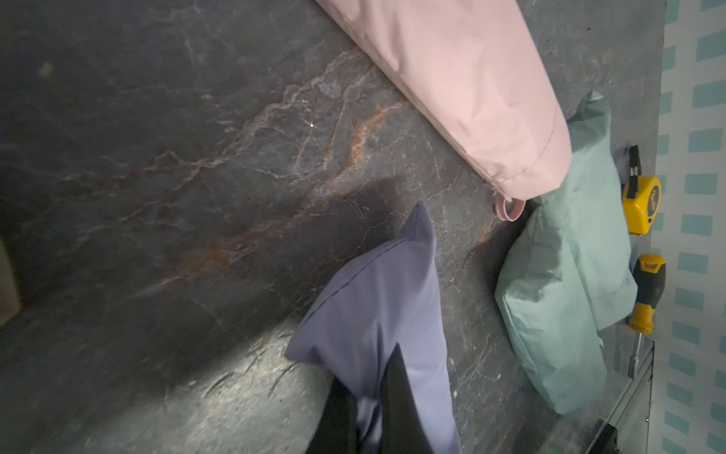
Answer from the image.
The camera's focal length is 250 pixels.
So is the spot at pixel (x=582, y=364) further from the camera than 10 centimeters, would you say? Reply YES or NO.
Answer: YES
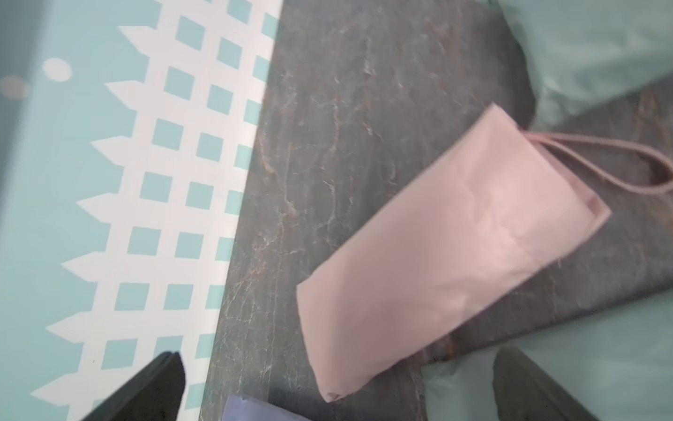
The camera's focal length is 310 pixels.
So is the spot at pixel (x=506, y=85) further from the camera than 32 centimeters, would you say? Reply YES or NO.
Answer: NO
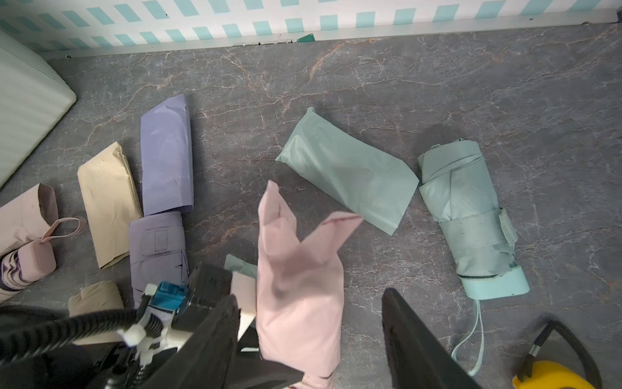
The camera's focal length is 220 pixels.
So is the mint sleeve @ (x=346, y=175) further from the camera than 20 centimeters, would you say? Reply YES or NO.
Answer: YES
